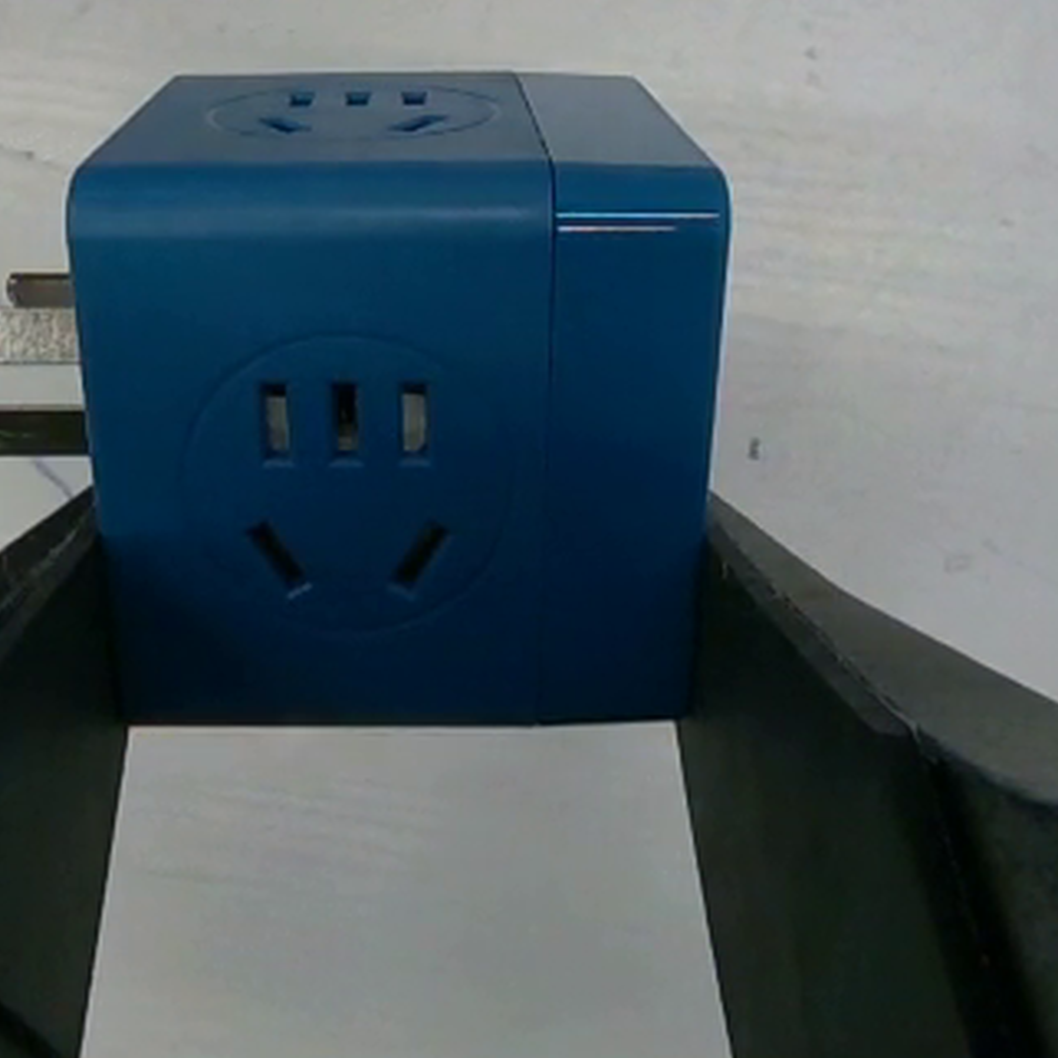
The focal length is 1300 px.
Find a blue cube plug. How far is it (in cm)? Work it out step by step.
Position in the image: (402, 313)
Edges: (87, 397), (714, 397)
Size in the image = 714 - 87 = 627 px
Real size: about 5.6 cm
Distance = focal length * real size / size in the image = 1300 * 5.6 / 627 = 11.6 cm
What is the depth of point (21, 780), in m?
0.10
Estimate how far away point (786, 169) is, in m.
0.25
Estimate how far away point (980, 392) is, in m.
0.24
